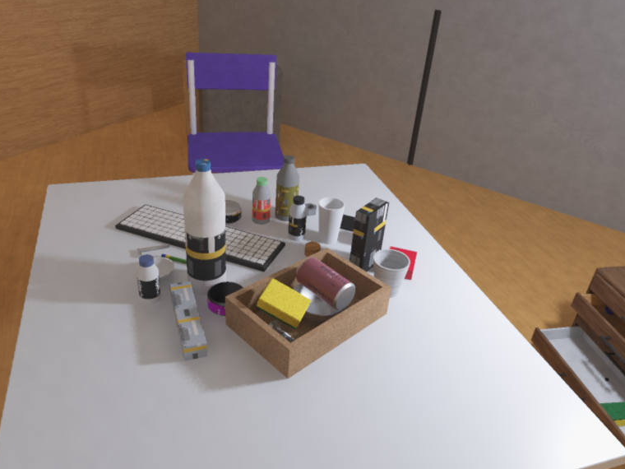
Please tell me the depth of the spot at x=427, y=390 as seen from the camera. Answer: 103 centimeters.
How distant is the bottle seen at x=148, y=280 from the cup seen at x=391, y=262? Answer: 56 centimeters.
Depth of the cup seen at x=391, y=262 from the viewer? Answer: 129 centimeters.
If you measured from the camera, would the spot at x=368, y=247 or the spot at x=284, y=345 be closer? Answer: The spot at x=284, y=345.
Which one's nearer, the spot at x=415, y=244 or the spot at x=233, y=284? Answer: The spot at x=233, y=284.
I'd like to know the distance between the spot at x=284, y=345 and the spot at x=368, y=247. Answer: 39 centimeters.
